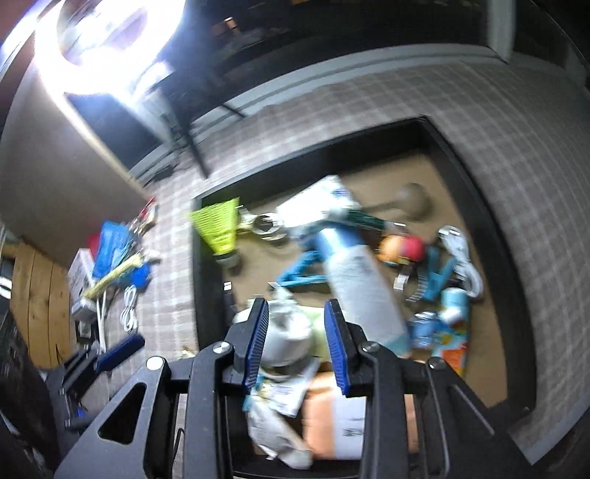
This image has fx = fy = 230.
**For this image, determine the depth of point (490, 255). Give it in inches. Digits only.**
6.1

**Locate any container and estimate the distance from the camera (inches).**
(457, 173), 7.2 inches

